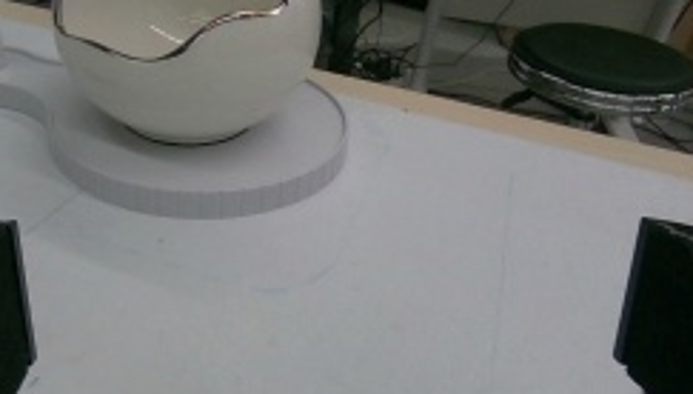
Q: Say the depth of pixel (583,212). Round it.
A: 34 centimeters
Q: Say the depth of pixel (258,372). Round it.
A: 22 centimeters
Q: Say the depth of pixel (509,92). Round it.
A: 211 centimeters
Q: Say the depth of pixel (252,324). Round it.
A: 24 centimeters
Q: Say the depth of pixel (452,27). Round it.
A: 194 centimeters
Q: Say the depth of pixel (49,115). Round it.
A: 32 centimeters
